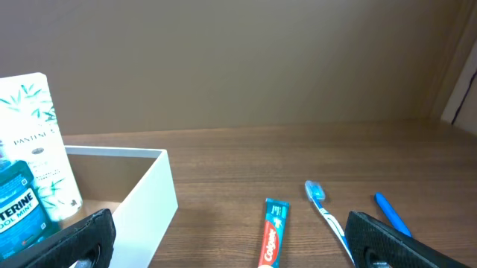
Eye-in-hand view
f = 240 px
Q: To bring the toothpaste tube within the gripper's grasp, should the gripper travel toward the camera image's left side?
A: No.
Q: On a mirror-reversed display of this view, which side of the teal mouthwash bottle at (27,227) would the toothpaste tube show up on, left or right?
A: Left.
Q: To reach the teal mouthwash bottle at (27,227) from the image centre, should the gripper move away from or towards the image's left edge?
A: Towards.
